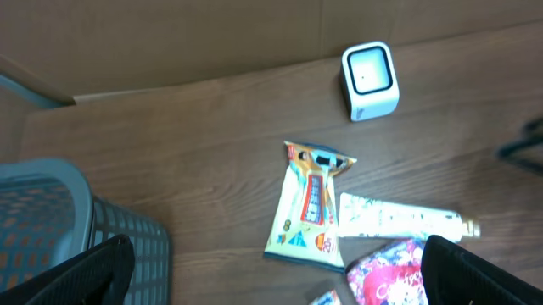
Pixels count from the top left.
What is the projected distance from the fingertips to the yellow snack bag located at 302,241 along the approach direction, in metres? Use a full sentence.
To be level with the yellow snack bag located at 302,241, the gripper must still advance 0.282 m.
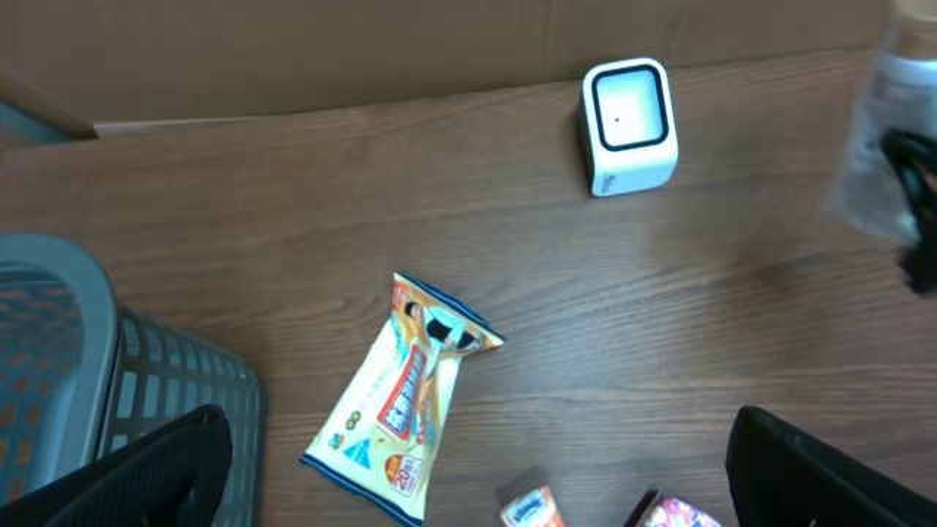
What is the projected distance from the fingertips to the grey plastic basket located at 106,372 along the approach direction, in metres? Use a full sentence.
To be level with the grey plastic basket located at 106,372, the gripper must still advance 0.127 m.
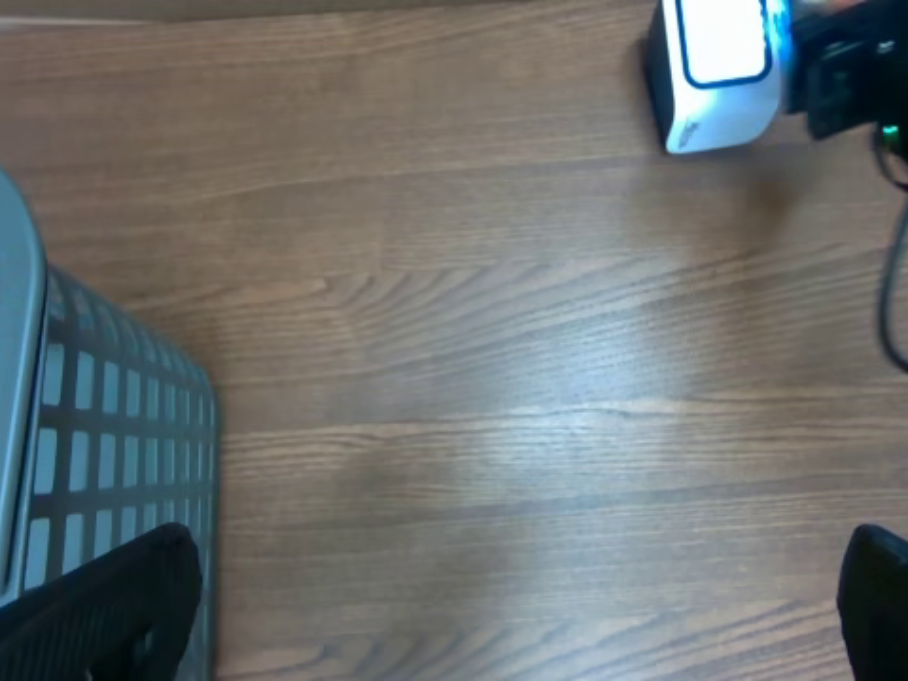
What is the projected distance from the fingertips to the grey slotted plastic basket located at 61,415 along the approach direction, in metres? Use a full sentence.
To be level with the grey slotted plastic basket located at 61,415, the gripper must still advance 0.147 m.
